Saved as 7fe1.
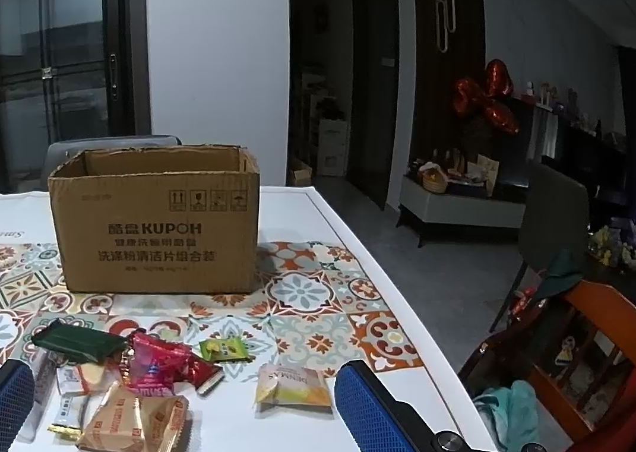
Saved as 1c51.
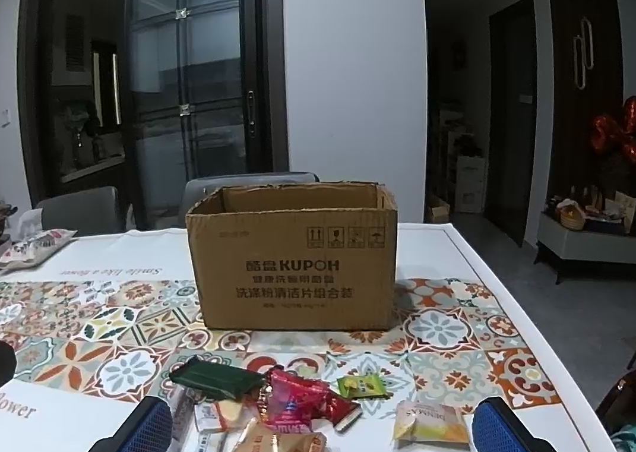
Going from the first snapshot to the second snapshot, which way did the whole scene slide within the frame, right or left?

right

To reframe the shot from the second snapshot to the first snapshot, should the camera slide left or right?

right

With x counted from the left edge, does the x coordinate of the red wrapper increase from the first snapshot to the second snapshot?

yes

